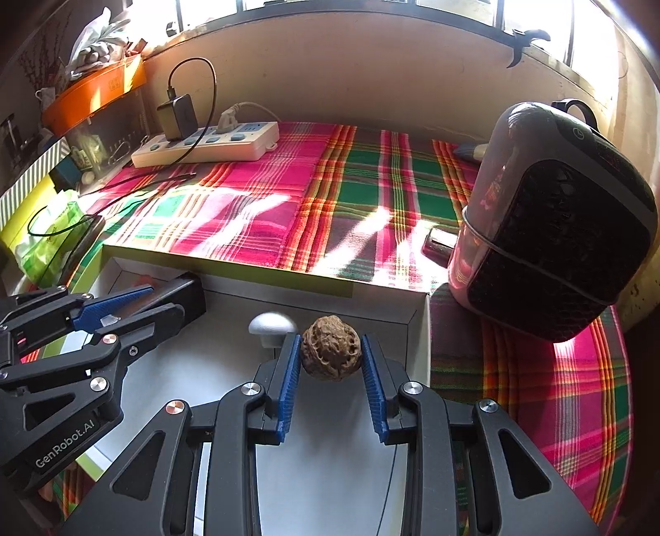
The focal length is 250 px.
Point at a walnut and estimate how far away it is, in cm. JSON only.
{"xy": [331, 345], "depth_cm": 10.6}
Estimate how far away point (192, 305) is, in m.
0.14
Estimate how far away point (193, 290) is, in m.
0.14
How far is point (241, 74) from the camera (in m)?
0.32
